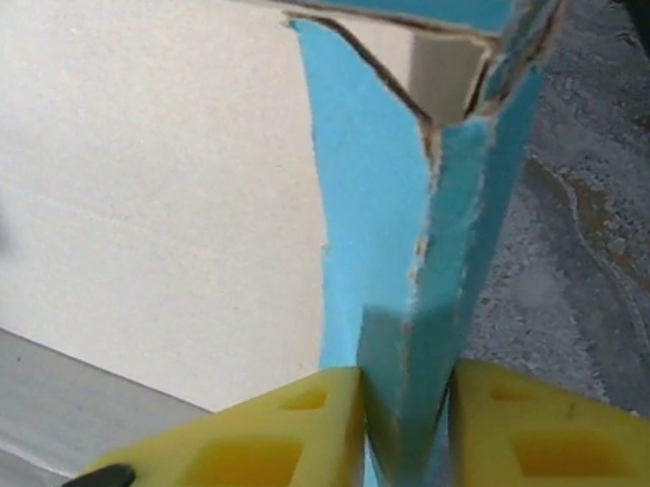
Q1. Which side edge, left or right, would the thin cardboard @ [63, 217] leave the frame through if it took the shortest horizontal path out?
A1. Left

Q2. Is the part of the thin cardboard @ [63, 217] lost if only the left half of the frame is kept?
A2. No

